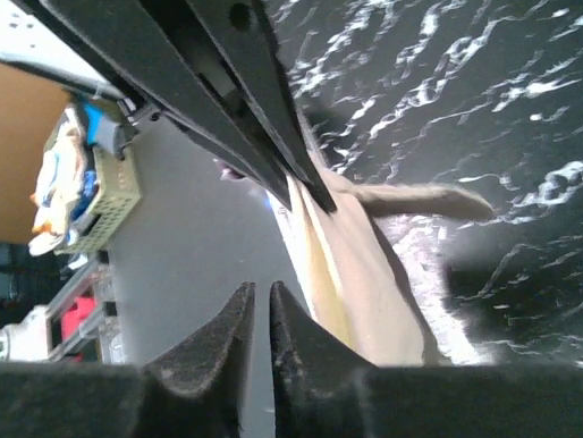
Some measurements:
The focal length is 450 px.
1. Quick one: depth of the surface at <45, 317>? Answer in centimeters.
The camera is 97.1 cm from the surface at <45, 317>.
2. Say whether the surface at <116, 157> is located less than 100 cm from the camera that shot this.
yes
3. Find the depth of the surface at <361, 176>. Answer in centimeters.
About 50.0 cm.
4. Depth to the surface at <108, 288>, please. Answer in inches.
It's 33.4 in away.
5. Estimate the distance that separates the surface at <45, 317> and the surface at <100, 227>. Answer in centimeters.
I get 31.8 cm.
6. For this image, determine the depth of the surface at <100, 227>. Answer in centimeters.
82.6 cm.
